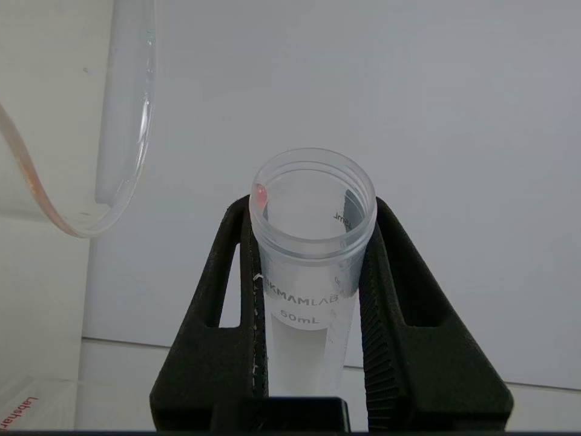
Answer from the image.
The surface at x=117, y=310 lies at roughly 358 mm from the camera.
Along the camera's viewing axis, the surface at x=332, y=203 is 164 mm out.
The surface at x=413, y=127 has a depth from the camera of 363 mm.
Comparing how far the surface at x=410, y=411 and the surface at x=112, y=266 are from the camera, the nearer is the surface at x=410, y=411.
The surface at x=474, y=21 has a depth from the camera of 359 mm.
